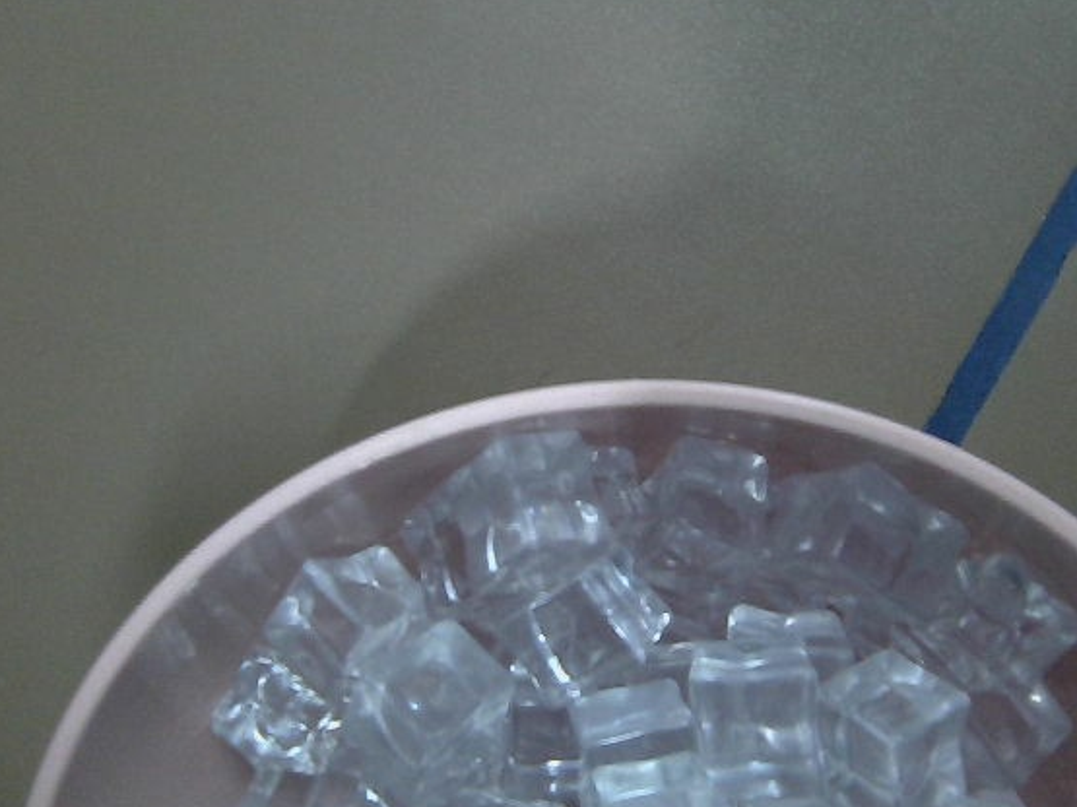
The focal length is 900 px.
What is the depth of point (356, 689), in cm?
17.5
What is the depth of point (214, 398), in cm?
22.9
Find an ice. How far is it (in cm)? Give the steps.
Pixel: (627, 722)
Edges: (577, 733), (689, 713)
Apparent span = √((689 - 577)² + (733 - 713)²) = 114 px
Physical span ≈ 2.2 cm
Distance from the camera = focal length · physical span / apparent span = 900 · 2.2 / 114 = 17.4 cm
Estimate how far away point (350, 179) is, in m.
0.223
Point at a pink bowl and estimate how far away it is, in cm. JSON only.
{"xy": [136, 778], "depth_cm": 15.8}
